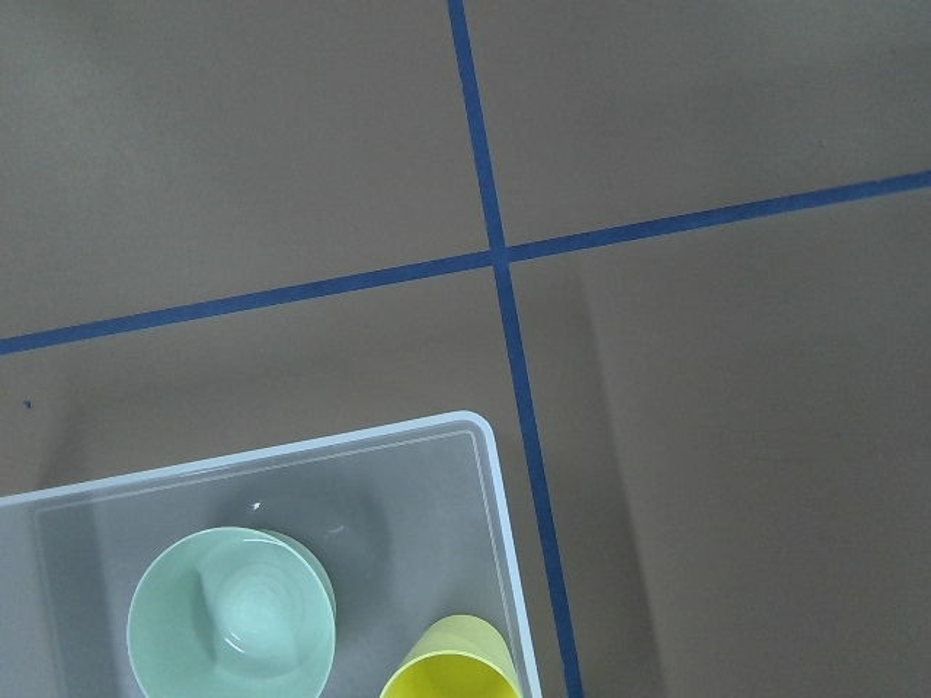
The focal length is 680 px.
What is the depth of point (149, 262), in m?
0.44
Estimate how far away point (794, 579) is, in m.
0.41
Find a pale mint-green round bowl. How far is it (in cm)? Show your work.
Position in the image: (234, 607)
Edges: (130, 612), (333, 612)
Apparent size = 333 − 130 = 203 px
True size ≈ 12.0 cm
Distance from the camera = focal length × true size ÷ apparent size = 680 × 12.0 ÷ 203 = 40.2 cm
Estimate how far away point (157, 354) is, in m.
0.44
